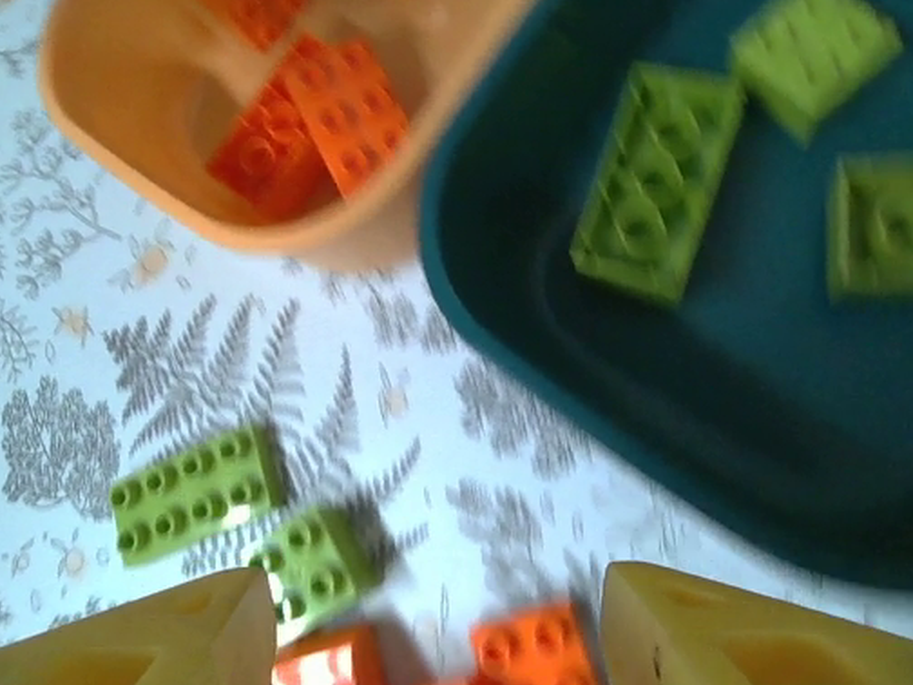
**Would the green brick at <680, 118> be cut away before the middle if you cropped the photo bit by bit from its left side?
A. yes B. no**
B

**If the green brick at <680, 118> tows the orange lego at <354, 115> behind it, which way is the pair heading in the image, right or left?
A. right B. left**
A

